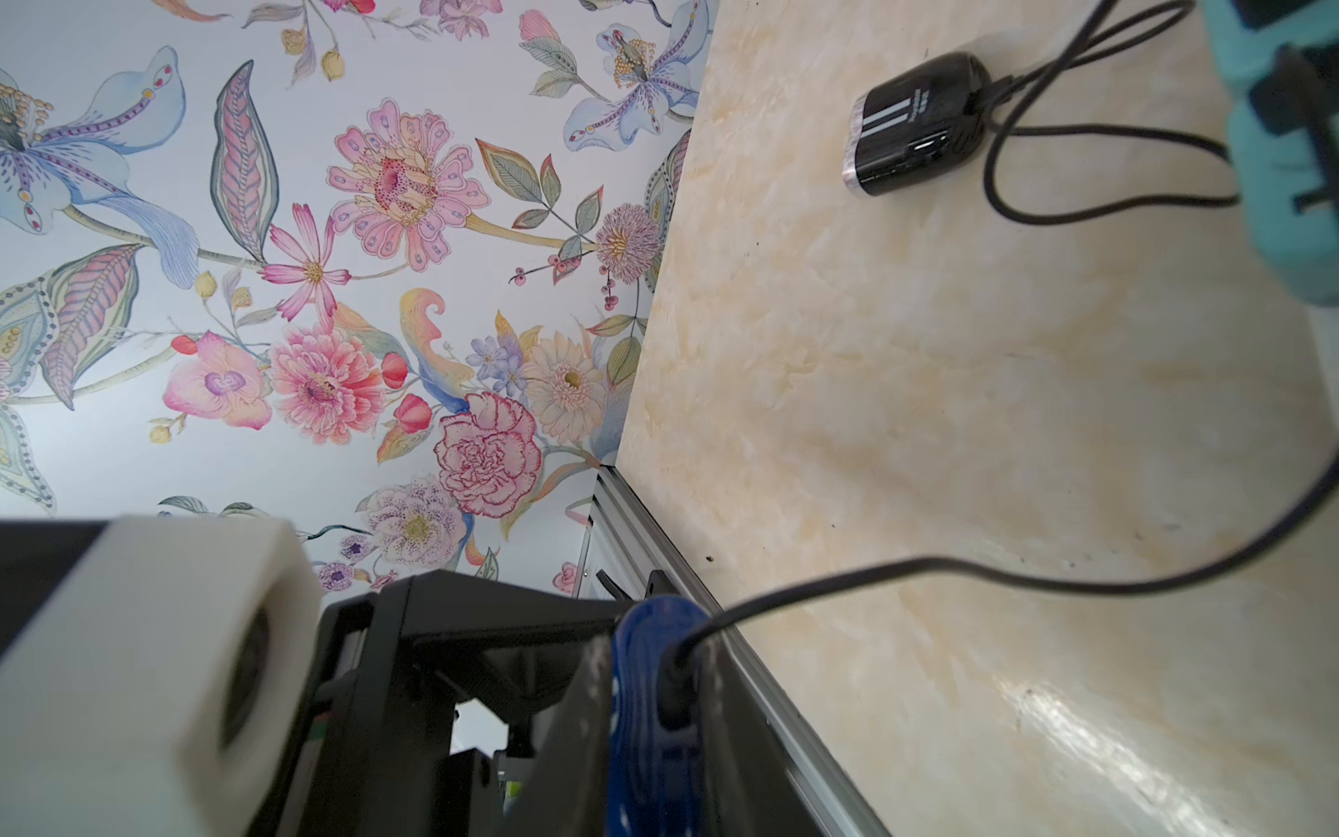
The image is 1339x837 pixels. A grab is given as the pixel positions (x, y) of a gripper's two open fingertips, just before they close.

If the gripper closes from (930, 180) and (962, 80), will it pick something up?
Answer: No

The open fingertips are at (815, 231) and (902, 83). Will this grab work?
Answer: No

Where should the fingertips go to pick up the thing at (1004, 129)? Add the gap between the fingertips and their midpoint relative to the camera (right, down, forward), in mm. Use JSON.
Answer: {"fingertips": [[901, 225], [954, 47]], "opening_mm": 86, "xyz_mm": [148, -132, 253]}

